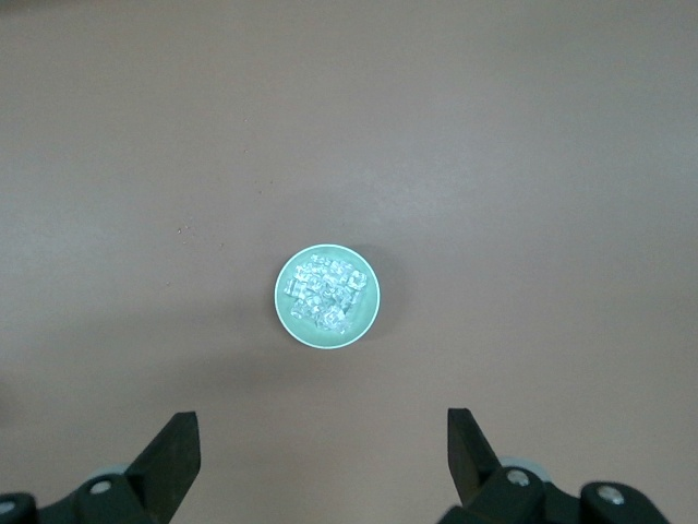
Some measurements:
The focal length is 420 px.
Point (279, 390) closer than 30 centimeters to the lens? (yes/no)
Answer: no
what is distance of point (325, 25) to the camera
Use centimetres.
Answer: 57.2 centimeters
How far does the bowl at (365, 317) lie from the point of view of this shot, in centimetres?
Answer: 55.7 centimeters
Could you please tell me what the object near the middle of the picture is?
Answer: It's a round, pale green bowl holding clear, cube-like pieces.
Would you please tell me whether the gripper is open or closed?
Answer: It's open.
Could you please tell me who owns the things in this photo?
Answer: The photo can't show that.
